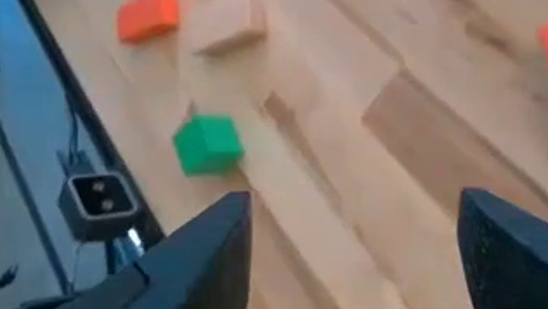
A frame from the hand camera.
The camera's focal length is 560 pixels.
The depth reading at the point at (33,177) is 264.4 cm.
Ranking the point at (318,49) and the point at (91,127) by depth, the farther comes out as the point at (91,127).
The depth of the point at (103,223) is 42.4 cm.
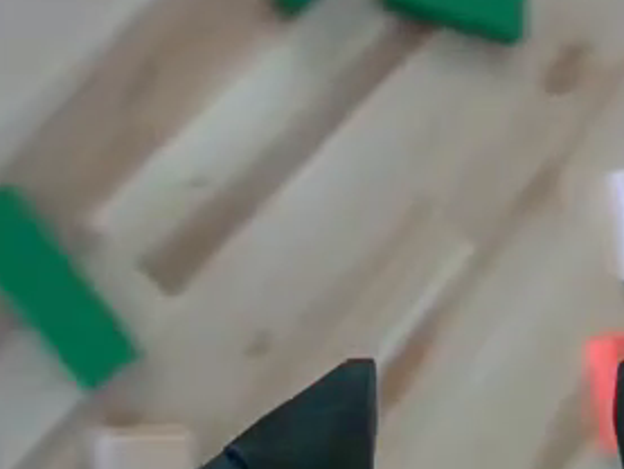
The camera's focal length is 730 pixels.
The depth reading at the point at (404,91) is 34.3 cm.
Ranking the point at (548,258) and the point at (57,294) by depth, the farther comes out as the point at (548,258).
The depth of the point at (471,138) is 35.4 cm.
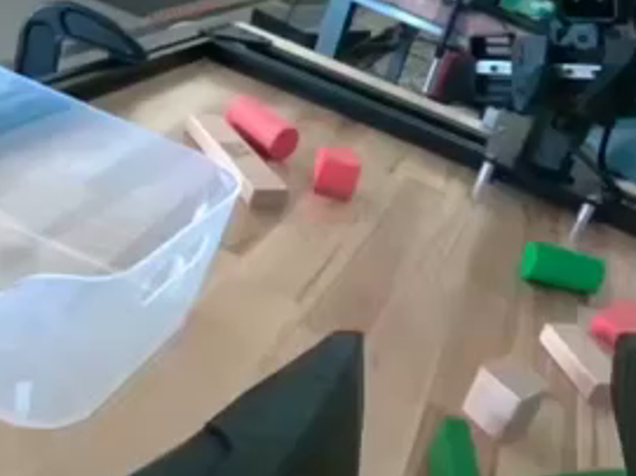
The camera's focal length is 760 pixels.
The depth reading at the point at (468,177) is 74.5 cm.
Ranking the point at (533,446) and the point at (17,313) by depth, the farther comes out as the point at (533,446).
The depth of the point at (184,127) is 64.3 cm.
